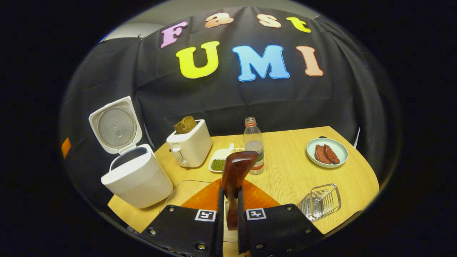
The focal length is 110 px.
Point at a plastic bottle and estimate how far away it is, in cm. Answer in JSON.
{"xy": [254, 146], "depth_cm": 33.1}
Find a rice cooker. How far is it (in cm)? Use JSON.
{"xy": [137, 175], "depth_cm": 20.2}
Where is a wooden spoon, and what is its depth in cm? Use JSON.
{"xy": [234, 175], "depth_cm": 9.3}
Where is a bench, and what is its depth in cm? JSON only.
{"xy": [285, 178], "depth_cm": 32.7}
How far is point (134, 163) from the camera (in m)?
0.22
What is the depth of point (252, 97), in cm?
72.5
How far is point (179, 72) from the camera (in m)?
0.68
